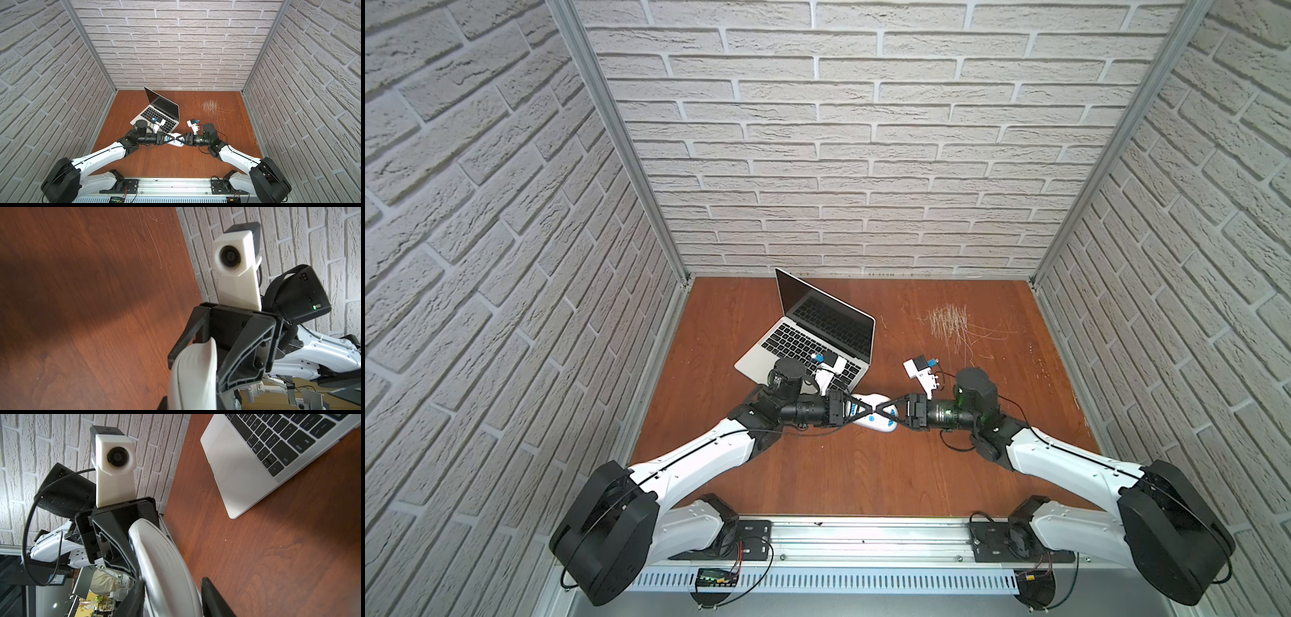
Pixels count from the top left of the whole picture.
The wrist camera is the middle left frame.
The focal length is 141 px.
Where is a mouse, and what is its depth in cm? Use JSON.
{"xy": [193, 386], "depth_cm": 7.5}
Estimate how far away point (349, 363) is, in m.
0.300
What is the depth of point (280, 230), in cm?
50.4
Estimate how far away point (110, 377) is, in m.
0.215
